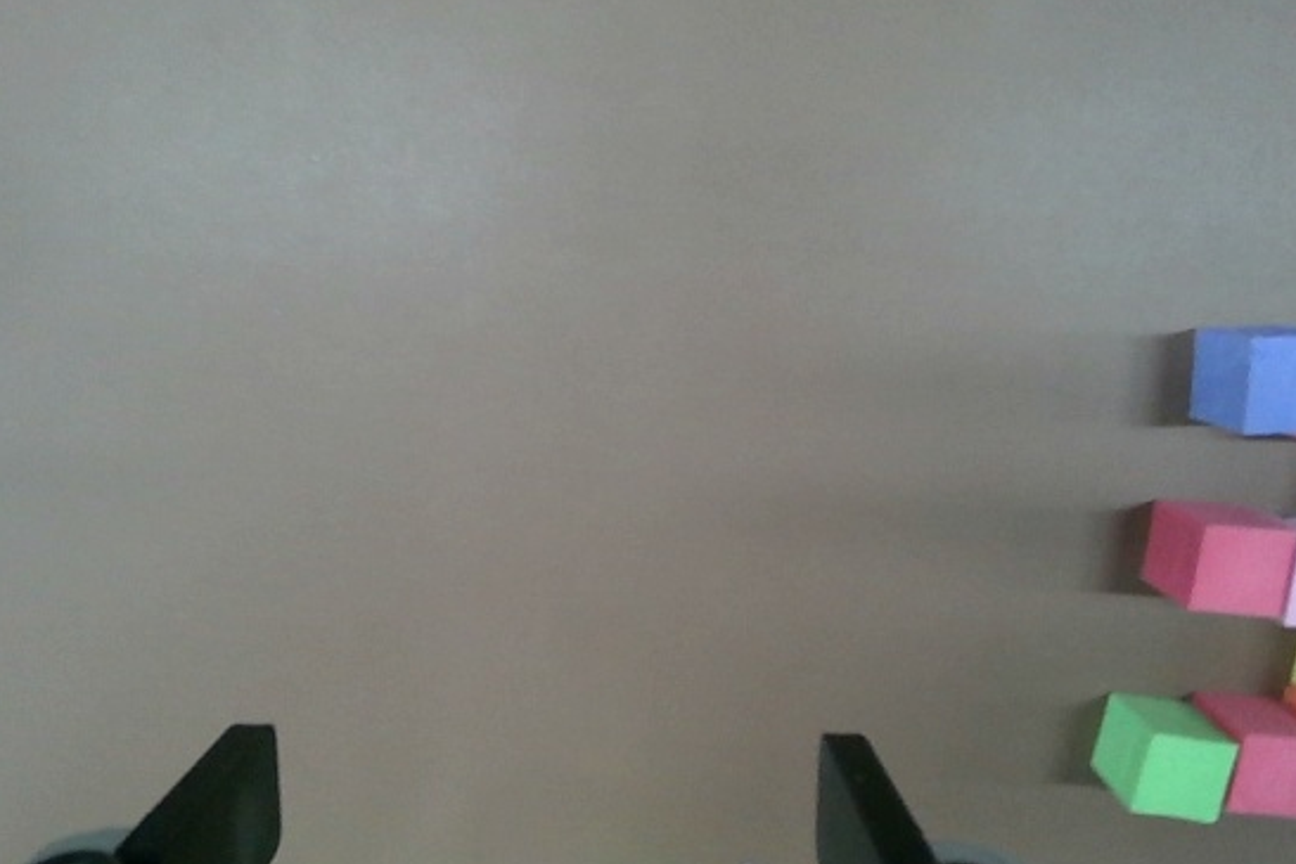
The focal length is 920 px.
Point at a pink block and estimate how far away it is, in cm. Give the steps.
Location: (1287, 756)
Edge pixels: (1257, 812), (1266, 699)
Apparent span = sqrt((1266 - 1257)^2 + (812 - 699)^2) = 113 px
True span: about 7.9 cm
Depth = focal length * true span / apparent span = 920 * 7.9 / 113 = 64.3 cm
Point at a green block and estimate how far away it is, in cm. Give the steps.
Location: (1164, 758)
Edge pixels: (1151, 811), (1178, 701)
Apparent span = sqrt((1178 - 1151)^2 + (811 - 701)^2) = 113 px
True span: about 8.3 cm
Depth = focal length * true span / apparent span = 920 * 8.3 / 113 = 67.6 cm
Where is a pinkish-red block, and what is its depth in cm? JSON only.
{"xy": [1218, 557], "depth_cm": 58.6}
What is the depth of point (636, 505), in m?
0.651
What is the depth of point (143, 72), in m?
0.603
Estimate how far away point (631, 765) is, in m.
0.694
